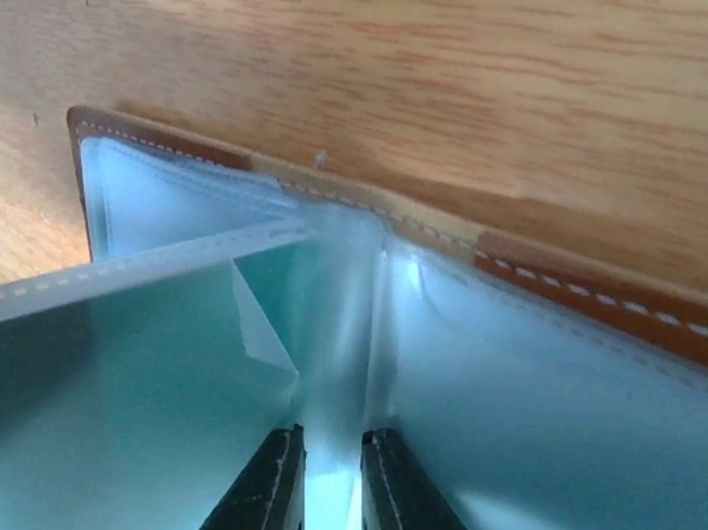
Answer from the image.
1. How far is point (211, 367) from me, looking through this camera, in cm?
Estimated at 7.9 cm.
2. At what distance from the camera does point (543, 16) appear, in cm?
It's about 6.2 cm away.
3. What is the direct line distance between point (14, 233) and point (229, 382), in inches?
5.6 in or so.
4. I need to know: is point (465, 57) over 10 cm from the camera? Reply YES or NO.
NO
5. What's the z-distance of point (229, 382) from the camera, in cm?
It's roughly 8.2 cm from the lens.
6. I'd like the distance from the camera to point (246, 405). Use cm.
About 8.5 cm.
